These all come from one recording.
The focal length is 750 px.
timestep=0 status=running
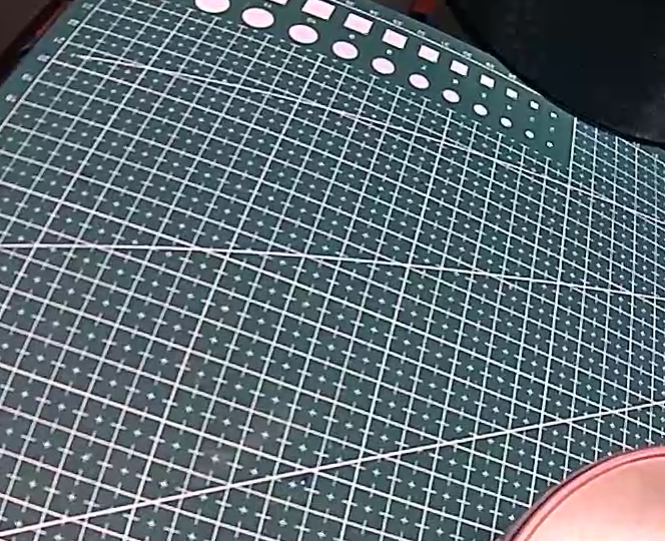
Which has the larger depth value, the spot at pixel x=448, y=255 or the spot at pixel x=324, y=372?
spot at pixel x=448, y=255

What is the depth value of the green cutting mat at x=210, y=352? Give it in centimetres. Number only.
19.0

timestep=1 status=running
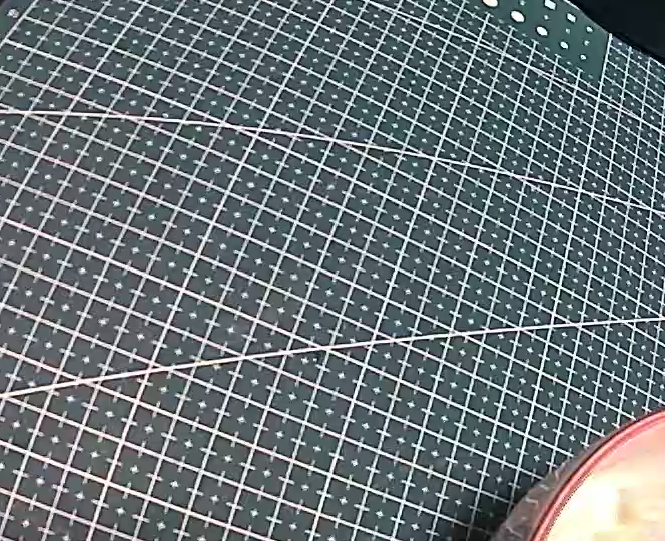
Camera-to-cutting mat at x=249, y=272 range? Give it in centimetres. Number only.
18.9

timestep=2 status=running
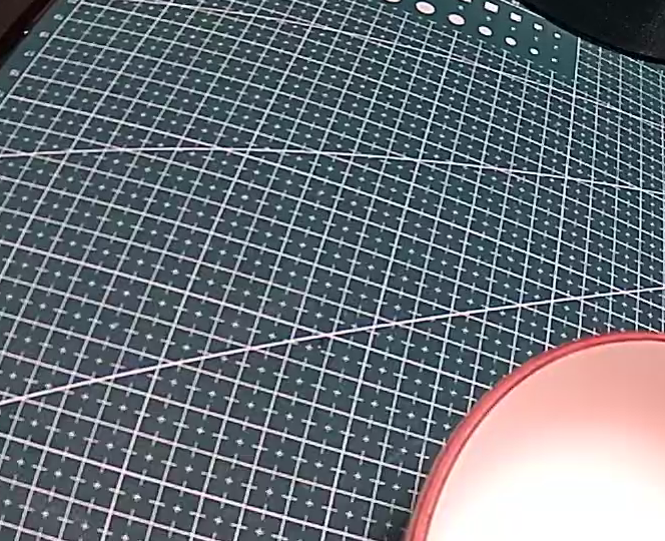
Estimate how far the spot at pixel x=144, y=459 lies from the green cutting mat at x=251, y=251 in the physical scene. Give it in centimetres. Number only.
6.4

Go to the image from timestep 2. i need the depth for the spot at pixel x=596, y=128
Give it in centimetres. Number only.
26.6

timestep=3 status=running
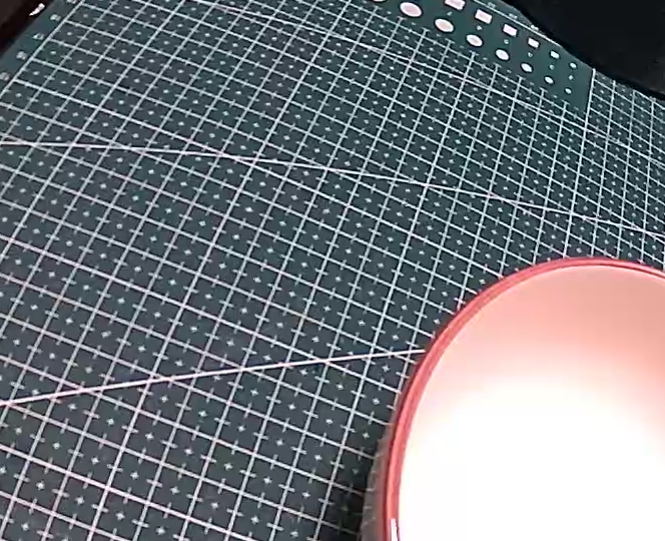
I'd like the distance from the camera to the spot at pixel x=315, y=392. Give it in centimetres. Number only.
18.8

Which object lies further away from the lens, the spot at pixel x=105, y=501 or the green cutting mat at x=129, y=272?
green cutting mat at x=129, y=272

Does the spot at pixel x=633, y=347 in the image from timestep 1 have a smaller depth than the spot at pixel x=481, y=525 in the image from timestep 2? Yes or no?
no

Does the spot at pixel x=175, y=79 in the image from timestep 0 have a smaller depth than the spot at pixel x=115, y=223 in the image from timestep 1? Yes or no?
no

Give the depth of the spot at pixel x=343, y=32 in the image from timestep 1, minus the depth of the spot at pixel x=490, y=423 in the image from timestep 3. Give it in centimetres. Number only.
9.0

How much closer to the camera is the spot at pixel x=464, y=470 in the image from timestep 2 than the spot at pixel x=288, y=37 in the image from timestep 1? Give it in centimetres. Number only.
10.6

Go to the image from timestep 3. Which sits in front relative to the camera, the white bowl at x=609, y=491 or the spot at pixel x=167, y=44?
white bowl at x=609, y=491

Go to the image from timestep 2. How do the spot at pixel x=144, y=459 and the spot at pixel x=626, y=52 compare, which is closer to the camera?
spot at pixel x=144, y=459

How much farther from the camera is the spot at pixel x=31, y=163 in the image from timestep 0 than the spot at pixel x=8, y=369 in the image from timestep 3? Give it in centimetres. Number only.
3.7

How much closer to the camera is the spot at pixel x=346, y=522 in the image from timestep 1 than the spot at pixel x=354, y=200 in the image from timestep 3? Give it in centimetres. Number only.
5.1

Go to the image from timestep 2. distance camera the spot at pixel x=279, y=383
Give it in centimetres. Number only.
18.5

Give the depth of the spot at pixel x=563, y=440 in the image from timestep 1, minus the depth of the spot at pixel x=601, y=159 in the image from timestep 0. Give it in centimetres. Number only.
-8.3

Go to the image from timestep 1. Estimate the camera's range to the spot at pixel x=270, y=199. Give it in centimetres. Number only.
19.9

